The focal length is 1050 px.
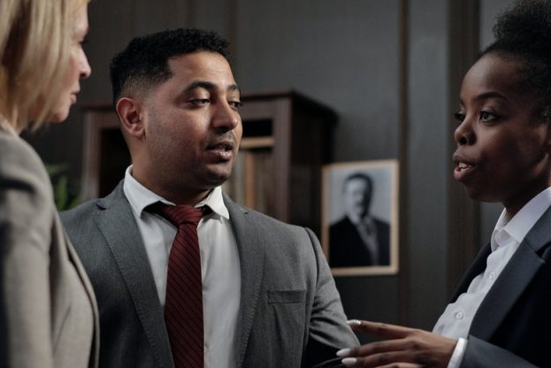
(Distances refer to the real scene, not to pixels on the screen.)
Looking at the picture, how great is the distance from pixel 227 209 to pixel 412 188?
211cm

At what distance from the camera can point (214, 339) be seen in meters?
2.15

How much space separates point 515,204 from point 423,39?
2541 mm

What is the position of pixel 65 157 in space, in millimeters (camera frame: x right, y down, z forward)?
(-977, -121, 4958)

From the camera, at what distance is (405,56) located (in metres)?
4.43

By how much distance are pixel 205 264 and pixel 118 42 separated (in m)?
2.88

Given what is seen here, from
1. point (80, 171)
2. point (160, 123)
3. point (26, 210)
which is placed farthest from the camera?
point (80, 171)

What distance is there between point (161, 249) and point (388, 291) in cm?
226

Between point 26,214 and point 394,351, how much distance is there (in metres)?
0.67

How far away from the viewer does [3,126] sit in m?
1.39

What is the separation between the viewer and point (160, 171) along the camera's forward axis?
2.33m

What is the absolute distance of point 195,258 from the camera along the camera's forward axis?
7.19 feet

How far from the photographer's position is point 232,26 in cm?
475

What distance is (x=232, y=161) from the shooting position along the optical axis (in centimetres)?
237

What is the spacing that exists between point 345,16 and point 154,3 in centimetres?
94

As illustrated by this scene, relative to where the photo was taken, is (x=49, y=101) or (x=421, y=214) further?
(x=421, y=214)

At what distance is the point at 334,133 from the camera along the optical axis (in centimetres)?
450

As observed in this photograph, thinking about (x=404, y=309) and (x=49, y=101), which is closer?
(x=49, y=101)

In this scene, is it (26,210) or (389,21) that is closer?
(26,210)

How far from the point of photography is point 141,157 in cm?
239

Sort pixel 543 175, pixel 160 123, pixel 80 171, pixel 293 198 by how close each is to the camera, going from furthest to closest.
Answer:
pixel 80 171
pixel 293 198
pixel 160 123
pixel 543 175

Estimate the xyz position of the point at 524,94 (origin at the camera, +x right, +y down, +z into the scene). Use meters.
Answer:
(0.46, -0.16, 1.92)

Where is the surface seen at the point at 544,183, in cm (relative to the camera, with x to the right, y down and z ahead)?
(49, 0, 192)
